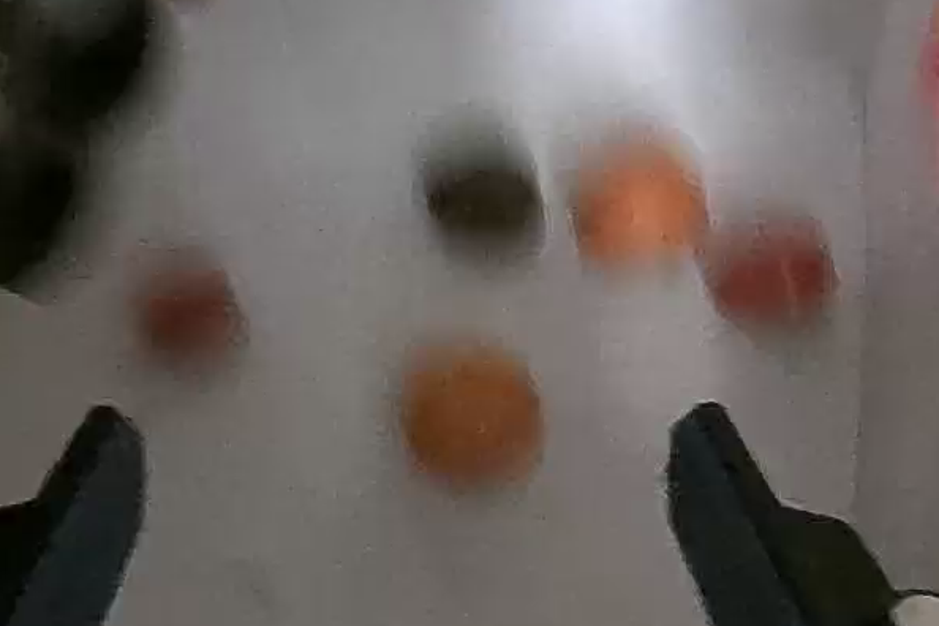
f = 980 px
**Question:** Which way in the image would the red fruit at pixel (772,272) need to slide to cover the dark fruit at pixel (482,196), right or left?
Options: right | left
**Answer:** left

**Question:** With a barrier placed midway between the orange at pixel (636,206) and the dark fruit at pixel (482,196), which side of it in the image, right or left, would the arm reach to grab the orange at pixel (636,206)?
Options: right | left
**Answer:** right

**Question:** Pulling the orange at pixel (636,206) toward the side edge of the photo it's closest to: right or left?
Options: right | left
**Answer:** right

